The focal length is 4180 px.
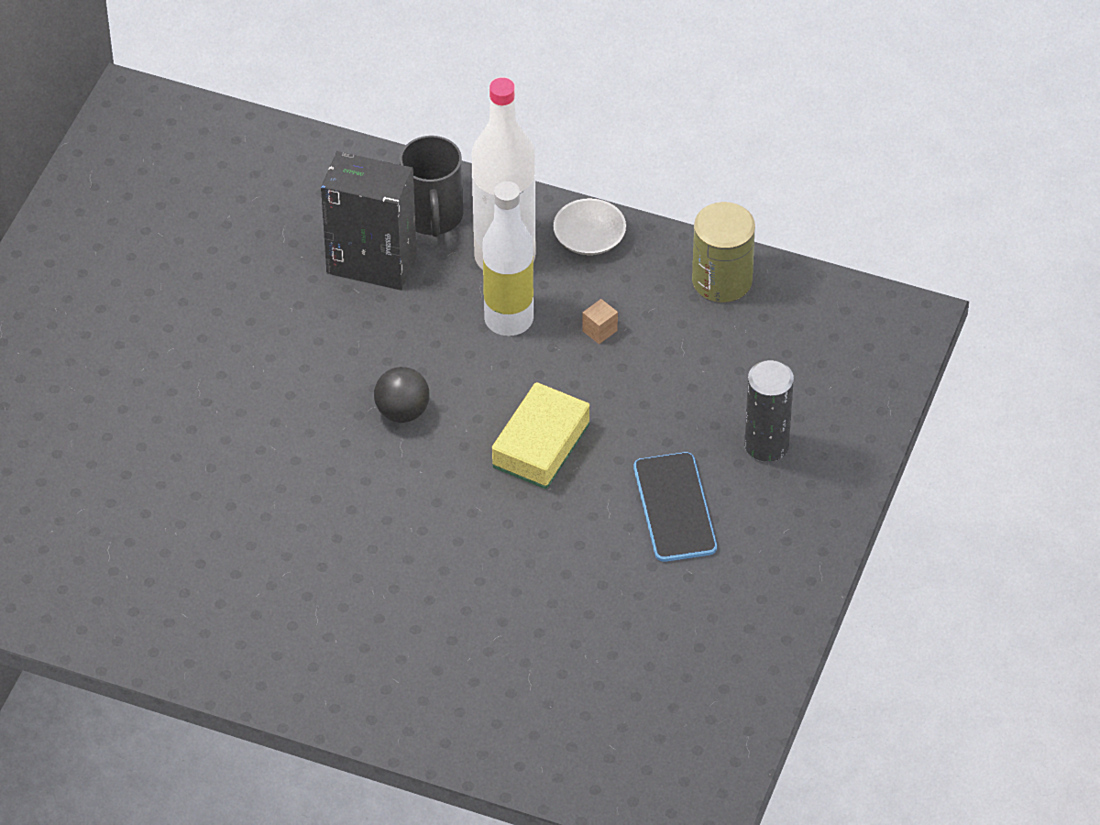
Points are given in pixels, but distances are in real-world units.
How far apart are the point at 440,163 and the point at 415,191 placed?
0.077 meters

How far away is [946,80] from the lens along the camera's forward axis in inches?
251.99

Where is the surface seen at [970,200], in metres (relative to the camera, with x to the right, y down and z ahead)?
(0.629, -0.317, 6.246)

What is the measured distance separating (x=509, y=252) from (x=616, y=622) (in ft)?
1.566

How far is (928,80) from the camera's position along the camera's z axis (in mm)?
6401

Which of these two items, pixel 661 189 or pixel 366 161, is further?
pixel 661 189

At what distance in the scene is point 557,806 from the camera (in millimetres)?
4659

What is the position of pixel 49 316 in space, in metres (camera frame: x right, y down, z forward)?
(-0.612, -0.117, 5.109)

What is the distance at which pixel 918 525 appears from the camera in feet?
19.238

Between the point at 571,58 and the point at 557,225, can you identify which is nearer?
the point at 557,225

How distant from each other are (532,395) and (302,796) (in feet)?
2.832

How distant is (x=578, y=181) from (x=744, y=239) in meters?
1.253

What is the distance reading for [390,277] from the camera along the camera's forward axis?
511.9 centimetres

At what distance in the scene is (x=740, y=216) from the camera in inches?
199.26

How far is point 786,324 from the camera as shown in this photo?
5097 mm

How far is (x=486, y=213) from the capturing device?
16.615 feet
